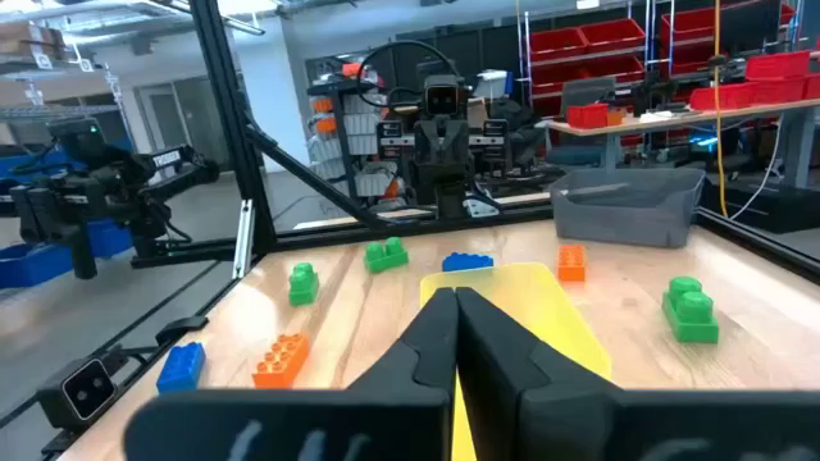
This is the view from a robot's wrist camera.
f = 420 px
To move the green two-stud block @ (687, 305) onto the spot of the blue block @ (186, 357) by the shortest path, which way does it go in the image, left or right?
left

Could the gripper sweep through the whole left half of the photo and hit the green two-stud block @ (687, 305)?
no

Suppose the picture is shown in a mirror. Does the blue block @ (186, 357) then appear on the right?
yes

